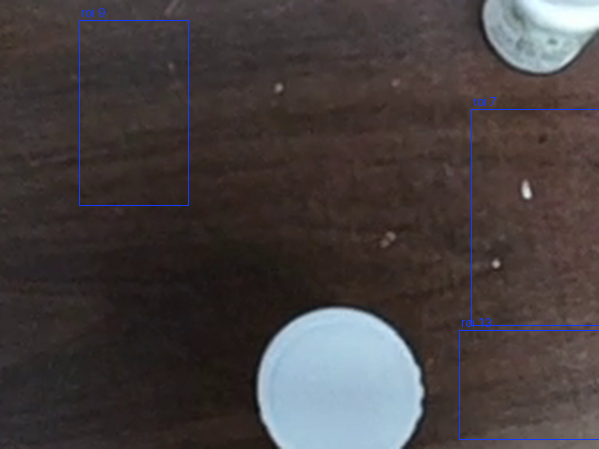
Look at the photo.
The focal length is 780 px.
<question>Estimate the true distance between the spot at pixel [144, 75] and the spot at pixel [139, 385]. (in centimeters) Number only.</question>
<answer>8.3</answer>
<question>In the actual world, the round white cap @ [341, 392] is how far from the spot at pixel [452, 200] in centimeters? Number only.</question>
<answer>8.1</answer>
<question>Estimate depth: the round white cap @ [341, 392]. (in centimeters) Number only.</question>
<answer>13.7</answer>
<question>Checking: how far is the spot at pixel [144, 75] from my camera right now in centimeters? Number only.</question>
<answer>21.0</answer>
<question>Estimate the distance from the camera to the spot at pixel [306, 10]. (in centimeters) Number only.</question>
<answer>21.2</answer>
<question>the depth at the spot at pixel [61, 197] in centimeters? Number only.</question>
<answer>20.5</answer>
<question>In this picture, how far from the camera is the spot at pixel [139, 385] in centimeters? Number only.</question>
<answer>19.5</answer>
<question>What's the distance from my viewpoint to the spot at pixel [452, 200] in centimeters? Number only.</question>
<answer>20.1</answer>
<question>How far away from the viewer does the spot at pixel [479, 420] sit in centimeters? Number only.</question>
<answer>19.0</answer>
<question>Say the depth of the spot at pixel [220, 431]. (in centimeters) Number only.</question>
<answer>19.2</answer>
